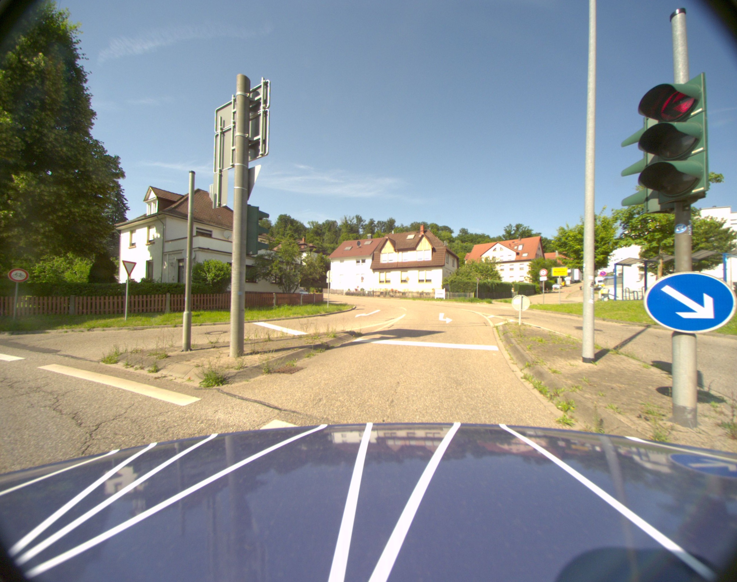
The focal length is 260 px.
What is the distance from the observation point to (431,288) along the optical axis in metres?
38.0

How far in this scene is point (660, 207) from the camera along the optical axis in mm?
13840

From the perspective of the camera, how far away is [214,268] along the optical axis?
602 inches

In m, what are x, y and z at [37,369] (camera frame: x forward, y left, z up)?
(5.91, 7.58, -1.72)

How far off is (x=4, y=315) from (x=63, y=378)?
12263 mm

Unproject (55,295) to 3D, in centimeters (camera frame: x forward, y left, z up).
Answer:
(1260, 1532, -7)

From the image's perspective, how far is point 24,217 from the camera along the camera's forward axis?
35.7 ft

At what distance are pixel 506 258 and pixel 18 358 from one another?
243 ft

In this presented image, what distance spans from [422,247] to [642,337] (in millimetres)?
37170

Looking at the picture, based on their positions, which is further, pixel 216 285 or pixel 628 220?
pixel 216 285

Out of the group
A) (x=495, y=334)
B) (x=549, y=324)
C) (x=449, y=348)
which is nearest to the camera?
(x=449, y=348)

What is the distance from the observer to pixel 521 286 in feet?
158

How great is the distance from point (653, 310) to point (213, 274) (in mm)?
17305

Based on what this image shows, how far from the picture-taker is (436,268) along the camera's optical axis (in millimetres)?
37775

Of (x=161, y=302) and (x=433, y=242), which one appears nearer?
(x=161, y=302)

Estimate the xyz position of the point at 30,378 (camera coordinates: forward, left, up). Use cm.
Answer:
(524, 687, -171)

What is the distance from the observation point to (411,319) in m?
14.9

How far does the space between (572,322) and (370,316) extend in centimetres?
1101

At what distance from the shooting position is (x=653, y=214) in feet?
45.7

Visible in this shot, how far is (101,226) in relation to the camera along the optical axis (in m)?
14.9

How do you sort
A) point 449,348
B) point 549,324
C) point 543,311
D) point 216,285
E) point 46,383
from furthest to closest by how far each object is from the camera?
point 543,311 > point 216,285 > point 549,324 > point 449,348 > point 46,383

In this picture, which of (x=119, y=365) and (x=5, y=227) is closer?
(x=119, y=365)

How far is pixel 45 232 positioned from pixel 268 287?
43.6ft
